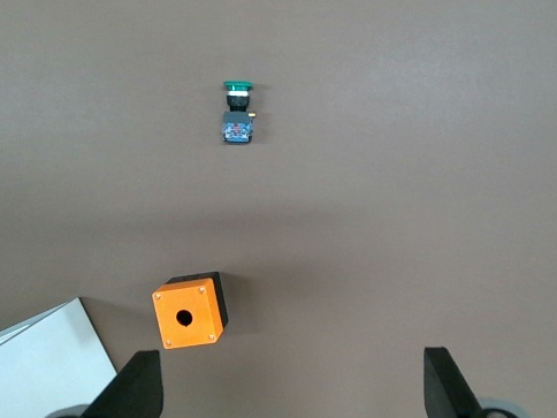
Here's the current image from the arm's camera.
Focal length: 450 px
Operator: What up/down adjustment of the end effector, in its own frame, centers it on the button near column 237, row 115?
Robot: 112 mm up
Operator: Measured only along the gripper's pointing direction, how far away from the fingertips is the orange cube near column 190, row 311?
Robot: 392 mm
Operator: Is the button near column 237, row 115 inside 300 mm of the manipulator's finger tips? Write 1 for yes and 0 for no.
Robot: 0
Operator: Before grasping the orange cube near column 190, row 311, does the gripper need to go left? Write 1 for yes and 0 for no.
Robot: 1
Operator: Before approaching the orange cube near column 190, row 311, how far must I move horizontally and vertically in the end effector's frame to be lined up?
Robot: 154 mm to the left, then 136 mm down
